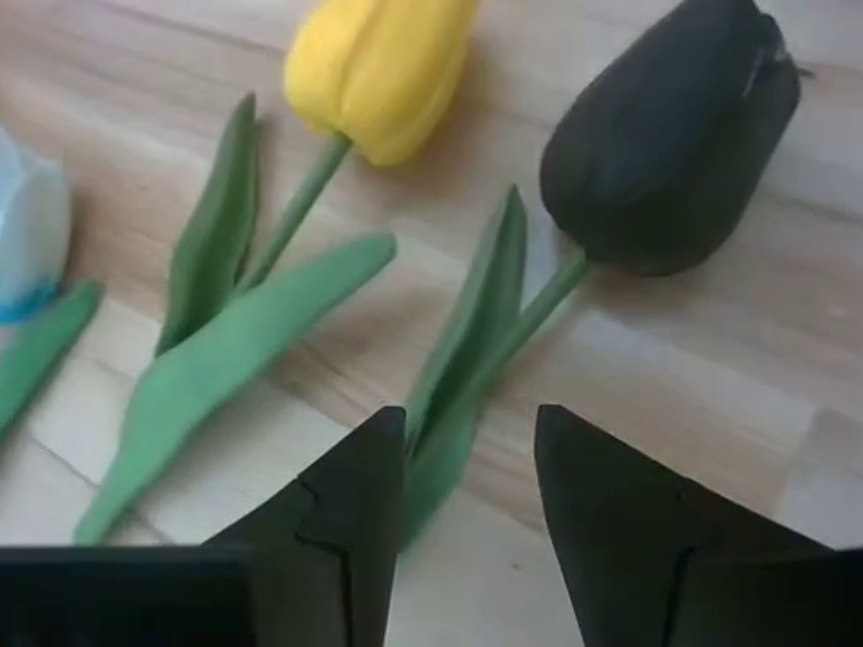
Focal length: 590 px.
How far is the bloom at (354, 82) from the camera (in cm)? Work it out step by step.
Real span ~ 3.5 cm
Edge pixels: (284, 82), (457, 82)
Span in pixels = 457 - 284 = 173 px
Depth = focal length * real span / span in pixels = 590 * 3.5 / 173 = 11.9 cm
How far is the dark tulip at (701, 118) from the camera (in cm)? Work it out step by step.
Real span ~ 4.2 cm
Edge pixels: (579, 241), (782, 38)
Span in pixels = sqrt((782 - 579)**2 + (241 - 38)**2) = 287 px
Depth = focal length * real span / span in pixels = 590 * 4.2 / 287 = 8.6 cm
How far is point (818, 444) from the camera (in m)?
0.10
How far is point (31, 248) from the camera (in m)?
0.14
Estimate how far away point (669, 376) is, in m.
0.11
